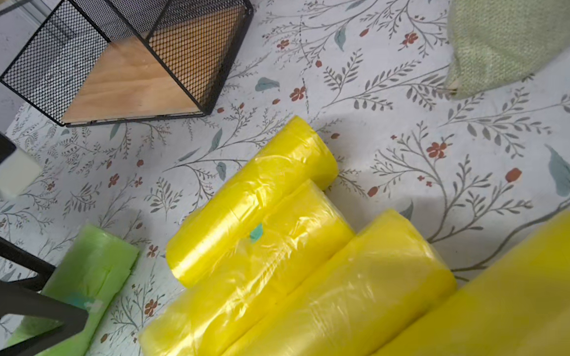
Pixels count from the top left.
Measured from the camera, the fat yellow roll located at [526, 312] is 13.4 cm away.
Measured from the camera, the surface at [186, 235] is 23.5 cm away.
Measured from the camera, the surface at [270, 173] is 22.9 cm away.
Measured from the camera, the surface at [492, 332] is 13.5 cm away.
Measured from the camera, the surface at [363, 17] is 34.3 cm away.
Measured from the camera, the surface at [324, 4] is 38.3 cm away.
